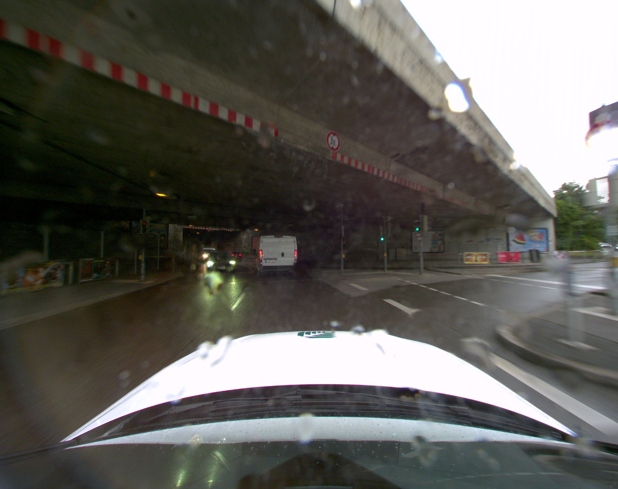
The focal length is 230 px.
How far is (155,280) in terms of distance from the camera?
11.0 meters

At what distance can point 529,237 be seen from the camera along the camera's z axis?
2627 cm

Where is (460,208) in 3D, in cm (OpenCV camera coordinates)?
(1005, -234, 1574)

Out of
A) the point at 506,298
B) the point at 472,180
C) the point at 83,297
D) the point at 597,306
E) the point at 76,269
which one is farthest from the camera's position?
the point at 472,180

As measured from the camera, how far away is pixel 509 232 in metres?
26.8

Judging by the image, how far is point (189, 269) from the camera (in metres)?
16.7

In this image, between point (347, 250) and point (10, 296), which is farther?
point (347, 250)

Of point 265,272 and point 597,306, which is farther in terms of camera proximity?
point 265,272

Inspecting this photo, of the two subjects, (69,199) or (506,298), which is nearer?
(506,298)

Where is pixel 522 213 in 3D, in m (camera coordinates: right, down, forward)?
(21.71, -3.00, 23.99)

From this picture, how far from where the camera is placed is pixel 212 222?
2477 cm

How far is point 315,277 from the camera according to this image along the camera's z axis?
1180 centimetres

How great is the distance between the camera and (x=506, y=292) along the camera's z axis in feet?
22.7

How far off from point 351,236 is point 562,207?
23872 mm

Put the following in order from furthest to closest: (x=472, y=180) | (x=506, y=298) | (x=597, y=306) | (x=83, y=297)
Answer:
(x=472, y=180)
(x=83, y=297)
(x=506, y=298)
(x=597, y=306)

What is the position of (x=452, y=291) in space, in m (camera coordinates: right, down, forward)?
(4.38, 1.50, 7.30)

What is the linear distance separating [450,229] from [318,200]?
22113 millimetres

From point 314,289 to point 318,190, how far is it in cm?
523

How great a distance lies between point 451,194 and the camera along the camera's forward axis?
1345 cm

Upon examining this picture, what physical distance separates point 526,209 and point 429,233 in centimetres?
928

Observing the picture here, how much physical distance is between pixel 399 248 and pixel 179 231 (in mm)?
29358

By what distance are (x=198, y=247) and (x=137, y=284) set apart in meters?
50.0

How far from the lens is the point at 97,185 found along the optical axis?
35.9 ft
